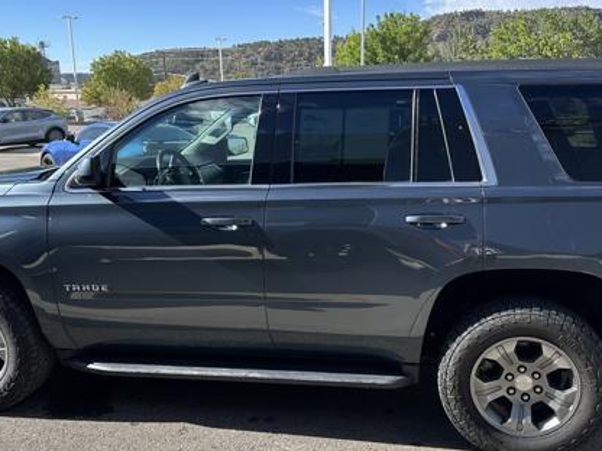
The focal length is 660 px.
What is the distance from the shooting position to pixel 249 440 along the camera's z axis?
345cm

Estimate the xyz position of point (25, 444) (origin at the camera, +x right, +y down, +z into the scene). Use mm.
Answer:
(-1428, 1138, 3452)

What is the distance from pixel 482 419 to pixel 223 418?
1.44 m

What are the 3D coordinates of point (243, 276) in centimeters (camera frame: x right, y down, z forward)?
(-28, 25, 326)

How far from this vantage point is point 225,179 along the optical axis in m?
3.39

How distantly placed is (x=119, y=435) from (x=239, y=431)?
635mm

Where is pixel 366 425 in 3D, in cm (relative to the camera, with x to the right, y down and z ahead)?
(36, 110, 359)

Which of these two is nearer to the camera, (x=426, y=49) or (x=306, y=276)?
(x=306, y=276)

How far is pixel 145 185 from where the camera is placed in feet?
11.4

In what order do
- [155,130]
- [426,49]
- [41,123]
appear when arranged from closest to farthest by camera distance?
[155,130]
[41,123]
[426,49]

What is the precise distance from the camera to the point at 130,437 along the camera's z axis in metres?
3.51

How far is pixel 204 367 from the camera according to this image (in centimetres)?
339

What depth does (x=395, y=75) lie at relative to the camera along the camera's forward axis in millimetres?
3298

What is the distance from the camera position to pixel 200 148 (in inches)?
139

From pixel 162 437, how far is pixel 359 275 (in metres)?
1.39

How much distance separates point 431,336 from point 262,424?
42.2 inches

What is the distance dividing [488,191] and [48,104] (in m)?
47.1

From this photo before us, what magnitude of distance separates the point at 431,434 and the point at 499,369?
1.95 ft

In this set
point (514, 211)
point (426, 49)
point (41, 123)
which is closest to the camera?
point (514, 211)

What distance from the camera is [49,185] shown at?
3.53 metres

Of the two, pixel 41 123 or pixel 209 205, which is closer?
pixel 209 205

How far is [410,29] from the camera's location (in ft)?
163
